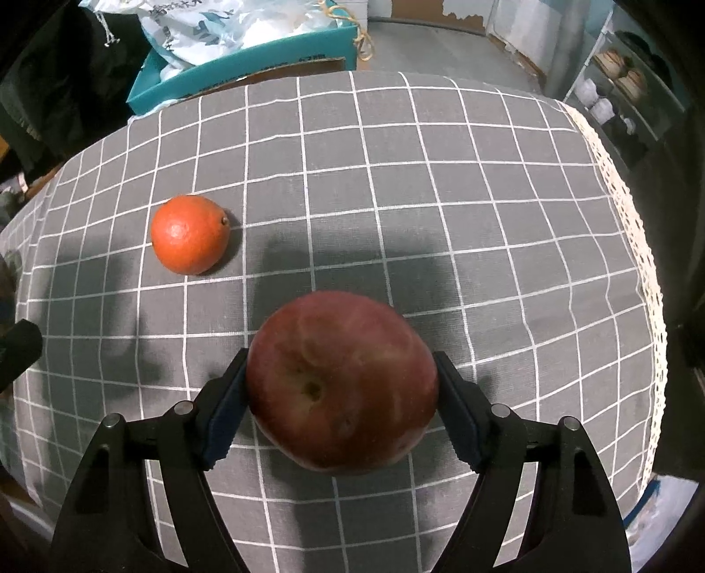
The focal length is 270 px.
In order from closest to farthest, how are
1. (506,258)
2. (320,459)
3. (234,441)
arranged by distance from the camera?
1. (320,459)
2. (234,441)
3. (506,258)

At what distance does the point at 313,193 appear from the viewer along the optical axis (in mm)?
160

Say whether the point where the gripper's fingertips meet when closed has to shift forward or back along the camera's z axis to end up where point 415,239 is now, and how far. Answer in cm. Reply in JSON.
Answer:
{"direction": "forward", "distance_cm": 2.2}

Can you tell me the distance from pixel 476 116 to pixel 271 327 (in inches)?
7.88

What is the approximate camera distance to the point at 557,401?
11.5cm

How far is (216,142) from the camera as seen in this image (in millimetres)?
165

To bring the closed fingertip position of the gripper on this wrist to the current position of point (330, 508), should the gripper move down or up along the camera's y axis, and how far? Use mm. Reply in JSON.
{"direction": "down", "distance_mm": 81}

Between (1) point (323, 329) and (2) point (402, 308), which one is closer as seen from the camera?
(1) point (323, 329)

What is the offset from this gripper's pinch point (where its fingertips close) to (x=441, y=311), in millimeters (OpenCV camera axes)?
(53, -22, 11)

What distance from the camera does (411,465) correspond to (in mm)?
116

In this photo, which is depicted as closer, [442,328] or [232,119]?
[442,328]

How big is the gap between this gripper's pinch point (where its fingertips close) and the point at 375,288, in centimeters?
4.2

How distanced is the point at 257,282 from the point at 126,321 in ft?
0.34

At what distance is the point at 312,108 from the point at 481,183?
0.420ft

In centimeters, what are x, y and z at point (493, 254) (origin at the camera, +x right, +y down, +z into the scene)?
(9.2, -1.9, 14.6)

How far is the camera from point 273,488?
11.2cm

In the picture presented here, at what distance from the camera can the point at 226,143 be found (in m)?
0.17

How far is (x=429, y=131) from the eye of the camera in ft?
0.53

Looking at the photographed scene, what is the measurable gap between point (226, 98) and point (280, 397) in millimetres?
209

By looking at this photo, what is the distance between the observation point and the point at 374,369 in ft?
0.25

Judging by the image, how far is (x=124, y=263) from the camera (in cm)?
15.1

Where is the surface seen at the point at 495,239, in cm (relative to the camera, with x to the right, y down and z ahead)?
(9.6, -2.8, 14.8)

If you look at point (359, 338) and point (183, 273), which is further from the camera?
point (183, 273)

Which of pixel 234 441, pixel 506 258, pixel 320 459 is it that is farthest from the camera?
pixel 506 258

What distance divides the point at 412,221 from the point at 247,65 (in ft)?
1.07

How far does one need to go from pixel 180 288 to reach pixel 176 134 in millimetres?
128

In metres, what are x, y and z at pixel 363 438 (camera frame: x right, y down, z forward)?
(0.007, 0.045, 0.071)
